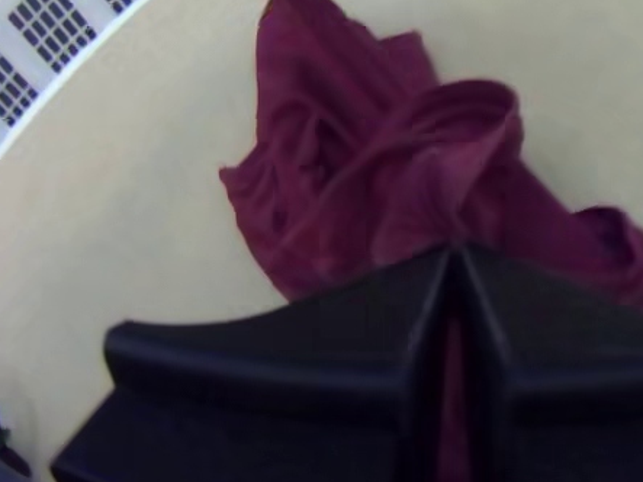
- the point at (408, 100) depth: 22.8 centimeters
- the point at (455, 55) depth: 25.3 centimeters
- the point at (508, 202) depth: 18.9 centimeters
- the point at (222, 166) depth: 28.4 centimeters
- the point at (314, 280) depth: 21.7 centimeters
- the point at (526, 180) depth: 19.3 centimeters
